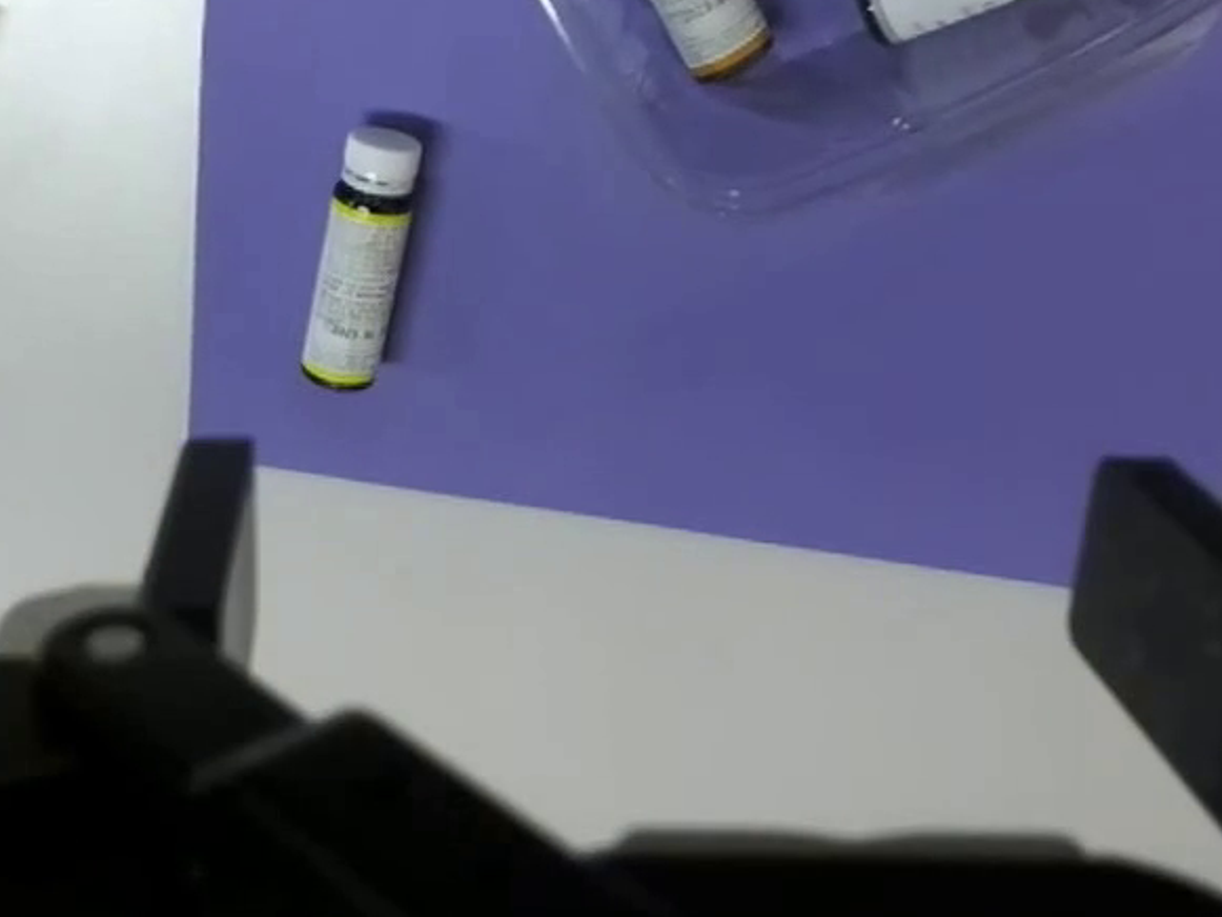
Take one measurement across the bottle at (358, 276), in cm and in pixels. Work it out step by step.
Real size ≈ 8.1 cm
Opposite edges: (338, 387), (387, 126)
Apparent size = √((387 − 338)² + (387 − 126)²) = 266 px
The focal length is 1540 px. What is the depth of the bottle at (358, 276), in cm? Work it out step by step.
Distance = focal length × real size / apparent size = 1540 × 8.1 / 266 = 46.9 cm
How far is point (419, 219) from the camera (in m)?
0.47
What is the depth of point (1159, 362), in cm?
46.5
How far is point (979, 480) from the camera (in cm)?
48.8
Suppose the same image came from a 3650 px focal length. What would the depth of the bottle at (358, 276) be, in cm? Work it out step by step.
Distance = focal length × real size / apparent size = 3650 × 8.1 / 266 = 111.1 cm
